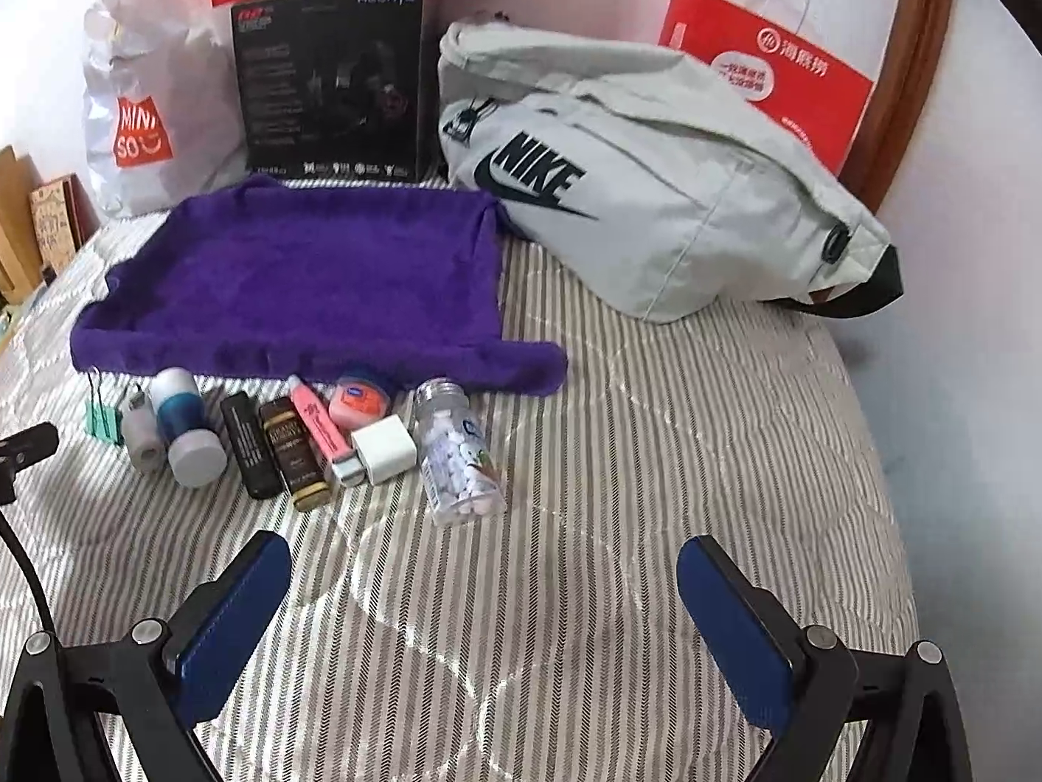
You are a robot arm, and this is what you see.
[request] Which is the shorter object by length in real life, the grey Nike bag at (624, 158) or the jar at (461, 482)?
[reply] the jar
[request] Which way across the photo must the red paper bag at (780, 71) be dragged so that it reaches the jar? Answer right or left.
[reply] left
[request] If the gripper picked up the purple towel at (260, 278), would it bring it closer to the camera or farther from the camera to place it at the jar?
[reply] closer
[request] As seen in the frame, should the red paper bag at (780, 71) be carried up or down to reach the jar?
[reply] down
[request] Which vertical direction in the frame gets the purple towel at (260, 278) over to the red paper bag at (780, 71)?
[reply] up
[request] If the purple towel at (260, 278) were slid to the grey Nike bag at (624, 158), which way would it move in the image, down or up?
[reply] up
[request] Toward the purple towel at (260, 278): must the grey Nike bag at (624, 158) shift left or right in the frame?
[reply] left
